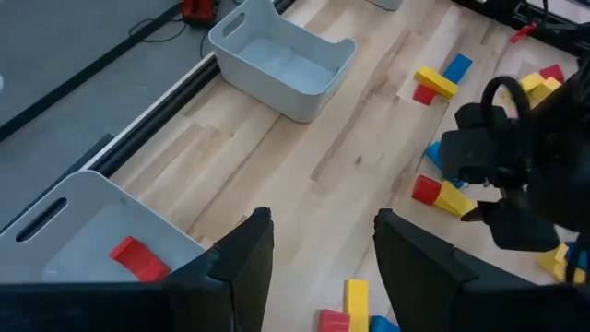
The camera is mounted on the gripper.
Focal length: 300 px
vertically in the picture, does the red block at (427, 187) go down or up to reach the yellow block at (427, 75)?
up
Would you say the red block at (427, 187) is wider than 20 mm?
Yes
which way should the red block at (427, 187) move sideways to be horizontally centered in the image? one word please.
left
